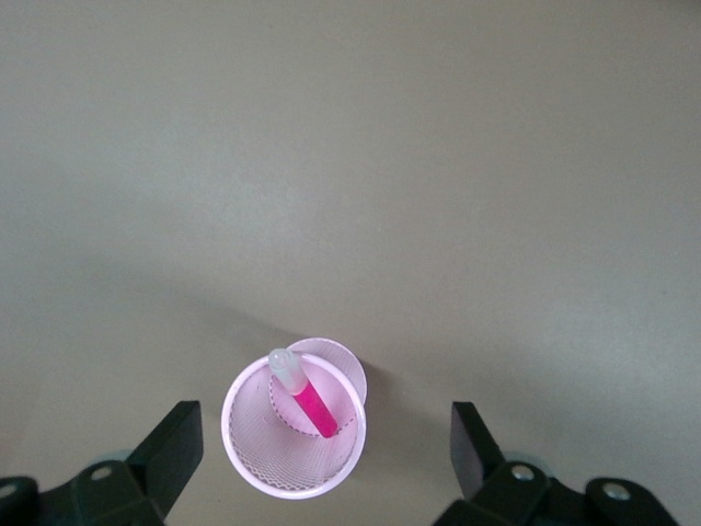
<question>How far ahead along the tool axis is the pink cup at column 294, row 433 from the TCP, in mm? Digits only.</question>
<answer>169</answer>
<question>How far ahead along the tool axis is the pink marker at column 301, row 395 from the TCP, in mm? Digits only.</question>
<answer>105</answer>
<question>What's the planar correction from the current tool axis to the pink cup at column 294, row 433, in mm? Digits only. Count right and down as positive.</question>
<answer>-38, 86</answer>
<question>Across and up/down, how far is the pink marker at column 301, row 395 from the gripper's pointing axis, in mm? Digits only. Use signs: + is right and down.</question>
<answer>-23, 28</answer>
